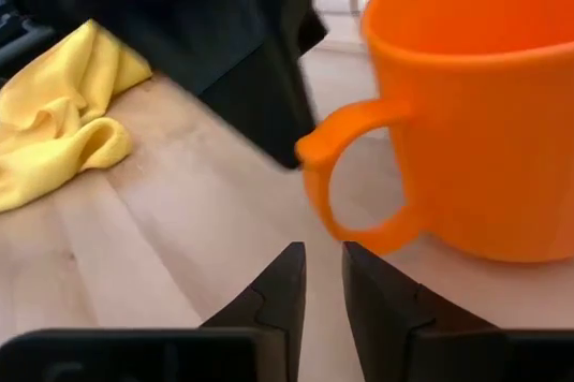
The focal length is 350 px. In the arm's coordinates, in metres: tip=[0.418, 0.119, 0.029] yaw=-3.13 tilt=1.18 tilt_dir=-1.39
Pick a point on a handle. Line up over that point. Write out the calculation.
Handle: at (366, 116)
Spot straight below the gripper: (365, 318)
Gap right in the picture ≈ 0.022 m
Gap up in the picture ≈ 0.017 m
Picture right, in the arm's axes = (cos(yaw), sin(yaw)) = (cos(-3.13), sin(-3.13)) = (-1.000, -0.012)
Picture up, in the arm's axes = (-sin(yaw), cos(yaw)) = (0.012, -1.000)
Move = gap right × picture right + gap up × picture up = 0.022 × (-1.000, -0.012) + 0.017 × (0.012, -1.000) = (-0.022, -0.017) m
Goal = tip + move = (0.418, 0.119) + (-0.022, -0.017) = (0.396, 0.102) m
Distance to move = √((-0.022)² + (-0.017)²) = 0.028 m
Lined up to begin with (within 0.02 m)? 0.028 ≥ 0.02, so no
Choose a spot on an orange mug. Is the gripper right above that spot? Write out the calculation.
Orange mug: at (506, 106)
Spot straight below the gripper: (365, 318)
Gap right in the picture ≈ 0.051 m
Gap up in the picture ≈ 0.003 m
Picture right, in the arm's axes = (cos(yaw), sin(yaw)) = (cos(-3.13), sin(-3.13)) = (-1.000, -0.012)
Picture up, in the arm's axes = (-sin(yaw), cos(yaw)) = (0.012, -1.000)
Move = gap right × picture right + gap up × picture up = 0.051 × (-1.000, -0.012) + 0.003 × (0.012, -1.000) = (-0.051, -0.004) m
Goal = tip + move = (0.418, 0.119) + (-0.051, -0.004) = (0.367, 0.115) m
Distance to move = √((-0.051)² + (-0.004)²) = 0.051 m
Lined up (within 0.02 m)? 0.051 ≥ 0.02, so no
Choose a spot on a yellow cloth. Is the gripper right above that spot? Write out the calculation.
Yellow cloth: at (54, 140)
Spot straight below the gripper: (365, 318)
Gap right in the picture ≈ -0.284 m
Gap up in the picture ≈ 0.227 m
Picture right, in the arm's axes = (cos(yaw), sin(yaw)) = (cos(-3.13), sin(-3.13)) = (-1.000, -0.012)
Picture up, in the arm's axes = (-sin(yaw), cos(yaw)) = (0.012, -1.000)
Move = gap right × picture right + gap up × picture up = -0.284 × (-1.000, -0.012) + 0.227 × (0.012, -1.000) = (0.287, -0.224) m
Goal = tip + move = (0.418, 0.119) + (0.287, -0.224) = (0.705, -0.105) m
Distance to move = √(0.287² + (-0.224)²) = 0.364 m
Lined up (within 0.02 m)? 0.364 ≥ 0.02, so no
